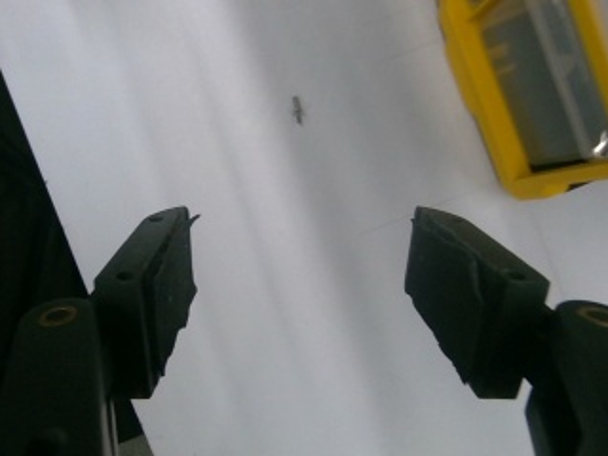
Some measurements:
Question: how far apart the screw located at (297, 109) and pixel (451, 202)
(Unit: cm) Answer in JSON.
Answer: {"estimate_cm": 14.1}

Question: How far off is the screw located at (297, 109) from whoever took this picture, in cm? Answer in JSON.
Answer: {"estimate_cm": 32.0}

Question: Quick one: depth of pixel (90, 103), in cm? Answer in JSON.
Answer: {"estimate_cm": 29.8}

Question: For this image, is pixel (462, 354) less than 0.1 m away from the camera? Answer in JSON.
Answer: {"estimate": true}

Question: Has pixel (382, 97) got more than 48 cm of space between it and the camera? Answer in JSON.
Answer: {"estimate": false}

